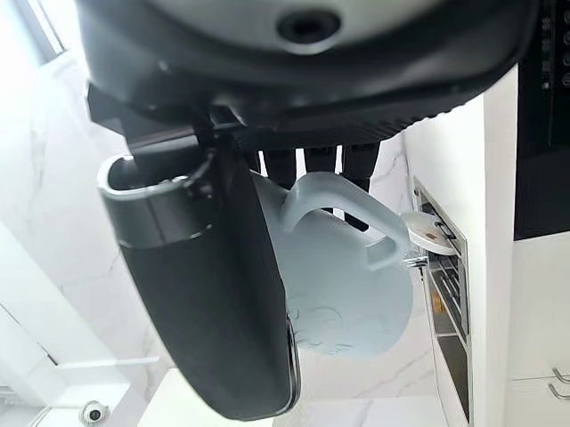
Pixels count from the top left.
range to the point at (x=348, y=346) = 13.5 centimetres
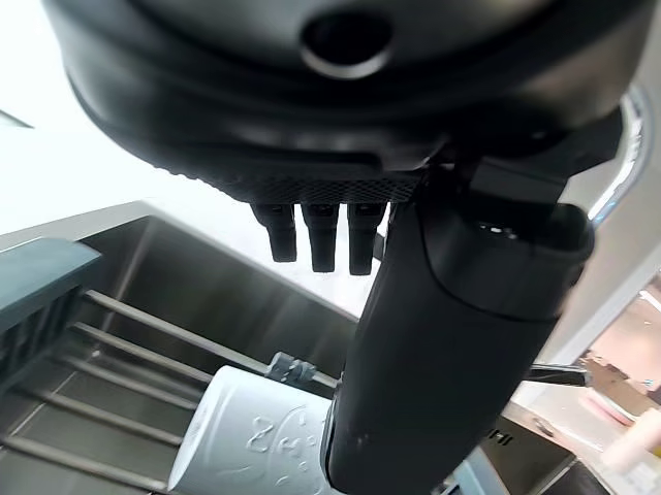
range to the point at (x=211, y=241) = 37.5 centimetres
